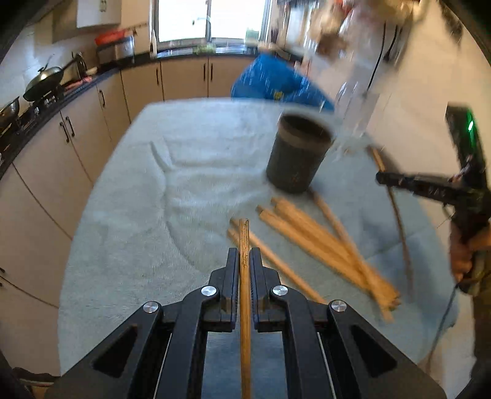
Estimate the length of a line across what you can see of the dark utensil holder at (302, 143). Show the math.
Physical size ≈ 7.0 cm
Edges: (273, 143), (319, 165)
Size in the image = √((319 − 273)² + (165 − 143)²) = 51 px
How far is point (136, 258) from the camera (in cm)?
19.1
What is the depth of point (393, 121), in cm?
47.5
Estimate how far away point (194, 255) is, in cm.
20.5
